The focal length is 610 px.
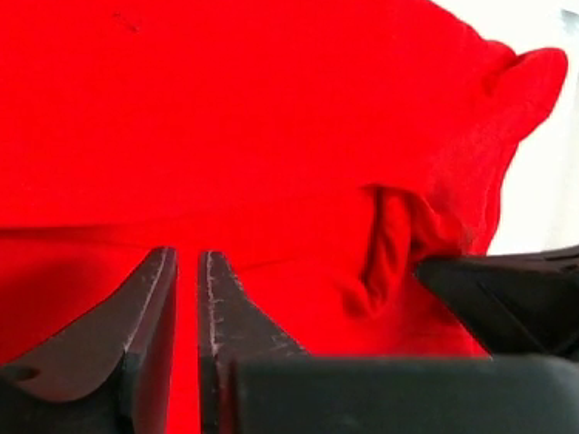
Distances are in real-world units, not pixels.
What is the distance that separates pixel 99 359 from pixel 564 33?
0.631 metres

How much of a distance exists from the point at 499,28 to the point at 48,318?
38.8 cm

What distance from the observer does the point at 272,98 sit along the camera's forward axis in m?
0.221

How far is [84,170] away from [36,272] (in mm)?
30

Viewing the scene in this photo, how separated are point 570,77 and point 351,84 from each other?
0.496 meters

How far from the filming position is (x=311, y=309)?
281 millimetres

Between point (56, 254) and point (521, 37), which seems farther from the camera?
point (521, 37)

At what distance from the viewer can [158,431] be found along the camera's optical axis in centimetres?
12.3

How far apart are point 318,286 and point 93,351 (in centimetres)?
20.5

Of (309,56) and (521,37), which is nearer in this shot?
(309,56)

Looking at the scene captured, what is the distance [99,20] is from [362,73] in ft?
0.469

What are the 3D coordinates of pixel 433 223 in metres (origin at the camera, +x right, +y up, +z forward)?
(0.079, -0.003, 0.353)

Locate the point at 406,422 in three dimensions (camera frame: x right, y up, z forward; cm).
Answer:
(0.6, -1.1, 3.3)

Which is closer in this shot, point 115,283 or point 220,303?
point 220,303

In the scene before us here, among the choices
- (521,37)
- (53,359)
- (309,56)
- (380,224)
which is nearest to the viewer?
(53,359)

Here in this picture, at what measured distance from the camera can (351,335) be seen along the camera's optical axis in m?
0.322

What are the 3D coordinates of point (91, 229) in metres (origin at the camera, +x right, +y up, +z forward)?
(-0.056, -0.004, 0.166)

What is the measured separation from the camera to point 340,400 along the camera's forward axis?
1.32 inches

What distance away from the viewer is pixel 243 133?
21.0cm

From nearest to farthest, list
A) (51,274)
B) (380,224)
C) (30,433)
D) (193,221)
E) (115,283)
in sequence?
(30,433)
(51,274)
(115,283)
(193,221)
(380,224)

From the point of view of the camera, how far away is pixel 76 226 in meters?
0.160

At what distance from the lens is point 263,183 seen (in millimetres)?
225

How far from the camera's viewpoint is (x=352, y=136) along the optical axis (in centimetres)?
27.1
